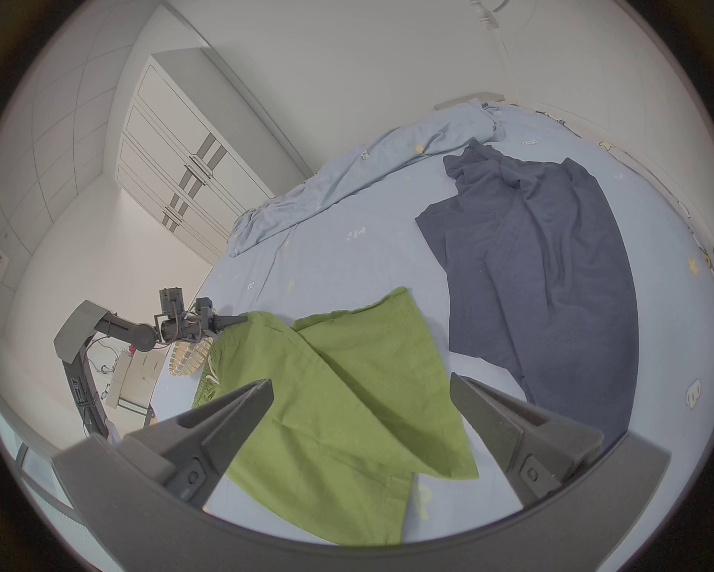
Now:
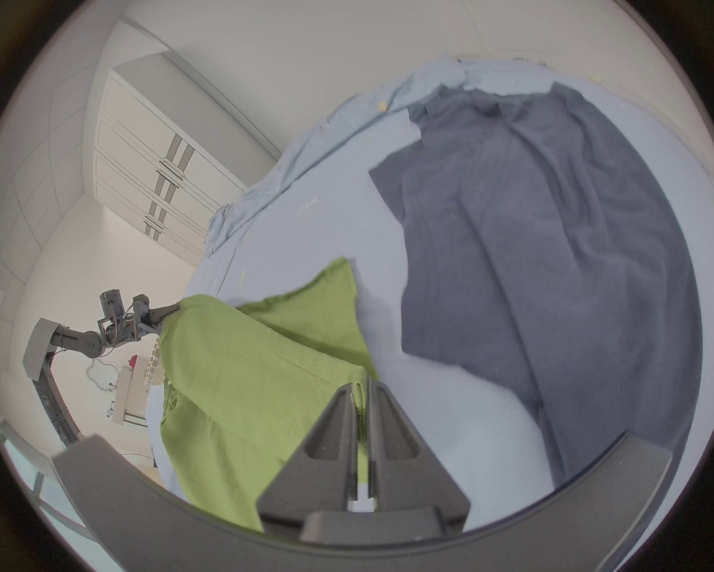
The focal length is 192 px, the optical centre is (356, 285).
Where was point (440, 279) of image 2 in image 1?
[472, 310]
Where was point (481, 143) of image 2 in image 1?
[502, 217]
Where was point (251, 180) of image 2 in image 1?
[278, 188]
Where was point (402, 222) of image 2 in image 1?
[445, 268]
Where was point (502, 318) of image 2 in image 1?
[504, 334]
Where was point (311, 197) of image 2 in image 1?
[359, 226]
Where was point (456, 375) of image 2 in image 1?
[479, 363]
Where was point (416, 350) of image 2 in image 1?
[457, 350]
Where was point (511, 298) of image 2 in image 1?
[509, 324]
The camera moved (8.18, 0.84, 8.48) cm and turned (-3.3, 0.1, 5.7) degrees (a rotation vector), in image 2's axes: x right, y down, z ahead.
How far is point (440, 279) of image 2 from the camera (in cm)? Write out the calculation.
Match in image 1: (472, 310)
Lens distortion: too large to triangulate
Depth ~ 12.3 cm
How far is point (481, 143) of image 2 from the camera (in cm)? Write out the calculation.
Match in image 1: (502, 217)
Lens distortion: too large to triangulate
Depth ~ 15.2 cm
